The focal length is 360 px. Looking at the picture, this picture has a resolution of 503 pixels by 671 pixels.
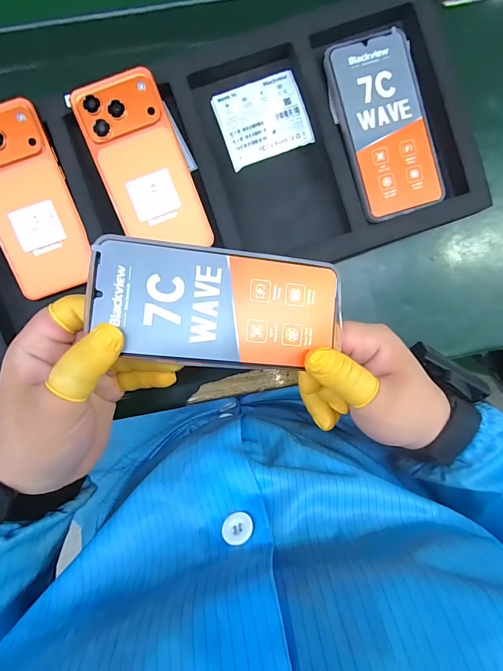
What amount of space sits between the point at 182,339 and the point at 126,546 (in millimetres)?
144

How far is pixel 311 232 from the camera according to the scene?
13.90 inches

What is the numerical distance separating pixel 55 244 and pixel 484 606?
15.25 inches

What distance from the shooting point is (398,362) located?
255mm

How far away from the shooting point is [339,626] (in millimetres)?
166

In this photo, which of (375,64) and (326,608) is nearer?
(326,608)

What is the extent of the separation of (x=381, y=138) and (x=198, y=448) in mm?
325

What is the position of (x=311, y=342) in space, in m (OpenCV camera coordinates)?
(0.041, 0.005, 0.251)

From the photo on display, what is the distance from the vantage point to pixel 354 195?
13.28 inches

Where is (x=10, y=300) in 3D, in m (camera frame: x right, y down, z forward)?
(-0.229, -0.033, 0.347)

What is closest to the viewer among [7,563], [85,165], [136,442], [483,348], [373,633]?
[373,633]

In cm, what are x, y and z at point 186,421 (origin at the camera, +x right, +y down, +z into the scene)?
(-7.4, 9.7, 40.9)

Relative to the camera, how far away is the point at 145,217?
0.34m

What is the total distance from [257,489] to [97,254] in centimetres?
18.5

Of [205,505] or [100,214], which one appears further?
[100,214]

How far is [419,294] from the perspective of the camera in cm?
36.9

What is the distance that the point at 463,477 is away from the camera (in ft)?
0.86

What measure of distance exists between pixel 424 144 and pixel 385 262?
11.4cm

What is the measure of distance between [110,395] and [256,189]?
0.766 feet

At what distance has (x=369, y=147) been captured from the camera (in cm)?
34.4

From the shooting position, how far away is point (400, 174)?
1.136 feet

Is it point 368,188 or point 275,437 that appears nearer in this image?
point 275,437

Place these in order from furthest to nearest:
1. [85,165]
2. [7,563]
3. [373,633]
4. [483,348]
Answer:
1. [483,348]
2. [85,165]
3. [7,563]
4. [373,633]
